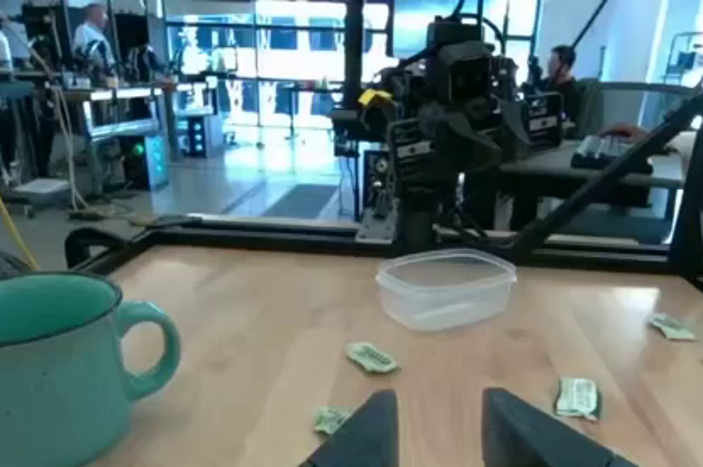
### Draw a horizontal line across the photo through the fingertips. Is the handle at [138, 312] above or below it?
The handle at [138, 312] appears above the fingertips in the photo.

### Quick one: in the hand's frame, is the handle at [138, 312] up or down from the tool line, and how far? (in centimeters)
Move 7.0 cm down.

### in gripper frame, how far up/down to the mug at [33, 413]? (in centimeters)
The gripper should go 10.4 cm down.

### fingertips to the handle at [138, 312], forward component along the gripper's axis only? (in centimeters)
24.4 cm ahead.

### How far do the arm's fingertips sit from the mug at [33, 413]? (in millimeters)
About 289 mm from the mug at [33, 413].

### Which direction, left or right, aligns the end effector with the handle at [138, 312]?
Left, no doubt.

